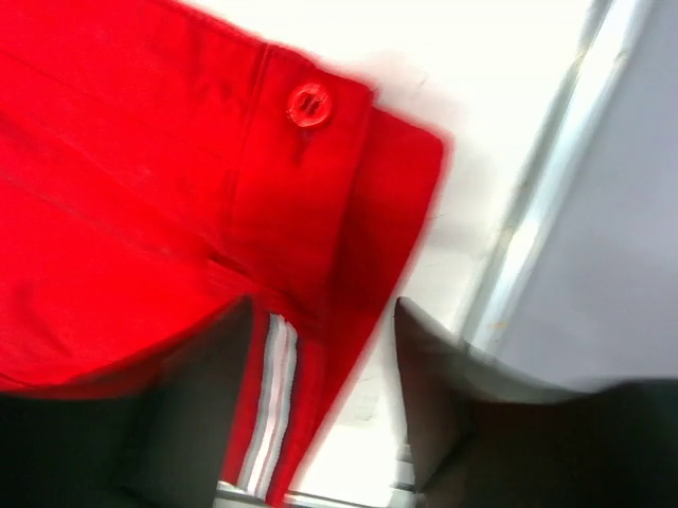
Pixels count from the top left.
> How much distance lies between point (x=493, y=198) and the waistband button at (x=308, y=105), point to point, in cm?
9.0 cm.
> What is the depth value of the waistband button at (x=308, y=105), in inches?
6.3 in.
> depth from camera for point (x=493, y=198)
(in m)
0.184 m.
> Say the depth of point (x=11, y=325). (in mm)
212 mm.
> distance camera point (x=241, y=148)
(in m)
0.169 m.
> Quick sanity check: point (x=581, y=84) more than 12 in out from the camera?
No.
